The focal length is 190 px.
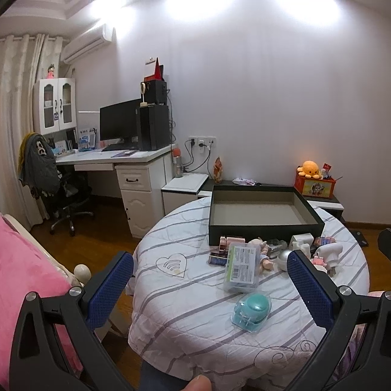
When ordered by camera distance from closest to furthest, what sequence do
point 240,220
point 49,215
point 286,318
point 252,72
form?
point 286,318 < point 240,220 < point 252,72 < point 49,215

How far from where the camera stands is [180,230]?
1.509 ft

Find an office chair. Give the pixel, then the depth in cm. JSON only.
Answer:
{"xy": [62, 195], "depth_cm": 151.3}

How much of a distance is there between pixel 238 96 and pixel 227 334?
61.66 inches

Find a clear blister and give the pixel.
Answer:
(252, 308)

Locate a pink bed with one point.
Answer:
(8, 270)

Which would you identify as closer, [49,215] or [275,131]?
[275,131]

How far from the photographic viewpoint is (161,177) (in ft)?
4.733

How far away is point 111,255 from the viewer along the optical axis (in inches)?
52.98

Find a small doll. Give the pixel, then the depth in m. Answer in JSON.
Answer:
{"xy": [263, 250], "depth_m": 0.337}

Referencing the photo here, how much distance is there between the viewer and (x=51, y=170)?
48.94 inches

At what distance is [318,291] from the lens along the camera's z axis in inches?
2.50

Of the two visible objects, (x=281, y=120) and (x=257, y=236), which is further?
(x=281, y=120)

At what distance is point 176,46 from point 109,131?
1.051 metres

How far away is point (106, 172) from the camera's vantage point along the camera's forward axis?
6.829 feet

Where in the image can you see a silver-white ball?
[284,257]

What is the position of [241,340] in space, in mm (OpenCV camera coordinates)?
(62, 206, 198)

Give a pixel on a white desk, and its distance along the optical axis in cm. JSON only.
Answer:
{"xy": [114, 159], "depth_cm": 129.8}

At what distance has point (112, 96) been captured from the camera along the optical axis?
1.672 metres

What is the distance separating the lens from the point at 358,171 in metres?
1.233

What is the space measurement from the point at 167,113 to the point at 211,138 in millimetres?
448

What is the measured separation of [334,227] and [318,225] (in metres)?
0.127

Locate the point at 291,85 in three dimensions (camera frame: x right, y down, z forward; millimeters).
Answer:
(776, -915, 1176)
